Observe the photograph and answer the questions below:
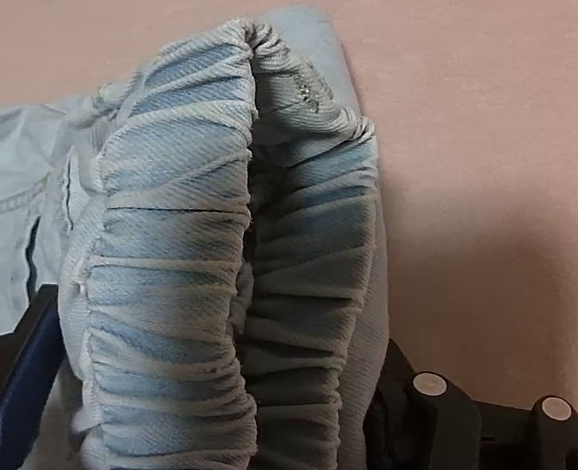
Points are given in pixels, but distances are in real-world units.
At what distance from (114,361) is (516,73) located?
0.128m

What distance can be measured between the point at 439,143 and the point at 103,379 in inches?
4.03

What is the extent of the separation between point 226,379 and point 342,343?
25 mm

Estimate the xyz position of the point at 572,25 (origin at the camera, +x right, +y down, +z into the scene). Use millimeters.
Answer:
(96, -60, 119)

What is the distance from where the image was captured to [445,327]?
4.26 inches

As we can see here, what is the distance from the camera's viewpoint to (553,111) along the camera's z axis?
0.115m

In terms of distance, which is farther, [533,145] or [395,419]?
[533,145]

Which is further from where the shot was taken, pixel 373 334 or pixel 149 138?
pixel 373 334

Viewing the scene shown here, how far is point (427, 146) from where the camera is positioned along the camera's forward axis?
0.124 m

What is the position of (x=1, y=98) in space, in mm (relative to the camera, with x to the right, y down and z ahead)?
(-144, -66, 195)

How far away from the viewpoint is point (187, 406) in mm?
66

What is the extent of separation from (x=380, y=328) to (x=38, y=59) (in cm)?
20.7

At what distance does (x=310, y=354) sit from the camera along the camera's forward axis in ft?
0.279

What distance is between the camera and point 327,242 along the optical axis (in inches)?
3.60

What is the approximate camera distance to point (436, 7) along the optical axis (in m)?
0.137

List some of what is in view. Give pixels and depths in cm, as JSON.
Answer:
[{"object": "gathered elastic waistband", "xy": [232, 231], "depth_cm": 6.9}]

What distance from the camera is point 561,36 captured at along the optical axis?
120mm

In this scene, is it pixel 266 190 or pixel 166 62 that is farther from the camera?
pixel 266 190
